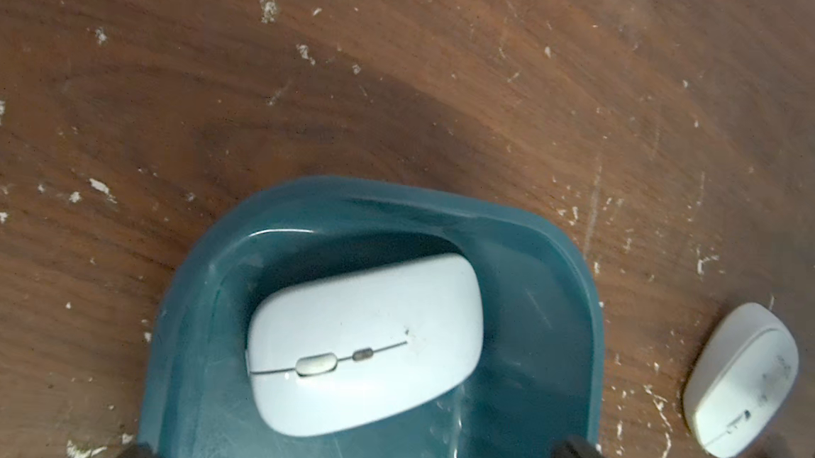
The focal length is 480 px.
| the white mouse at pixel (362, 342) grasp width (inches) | 2.2 |
